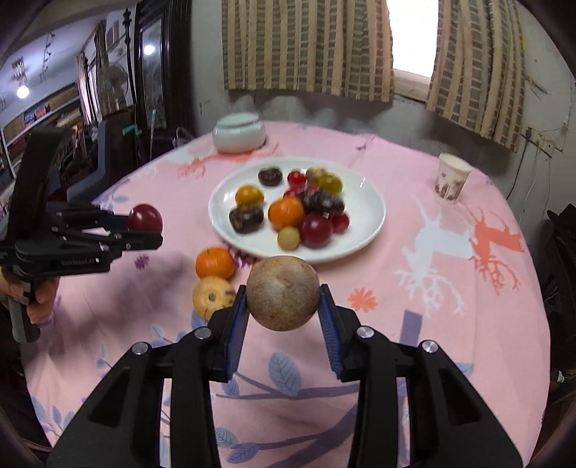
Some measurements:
1. Is it wrong to say the paper cup isn't to the left of the orange @ <215, 260>?
1: yes
2: no
2: no
2. Discarding the one that sits lower in the picture, which of the paper cup or the small round tan fruit @ <283, 286> is kept?
1: the small round tan fruit
2: the paper cup
2: the paper cup
3. Quick one: tapping the paper cup to move it farther from the orange @ <215, 260>. left or right side, as seen in the image?
1: right
2: left
2: left
4. Which would a lidar pulse from the camera bounce back from sooner: the orange @ <215, 260> or the small round tan fruit @ <283, 286>?
1: the orange
2: the small round tan fruit
2: the small round tan fruit
5. Which direction should the paper cup be pushed, away from the camera or toward the camera, so it ends up the same distance from the lens as the small round tan fruit @ <283, 286>?
1: away from the camera
2: toward the camera
2: toward the camera
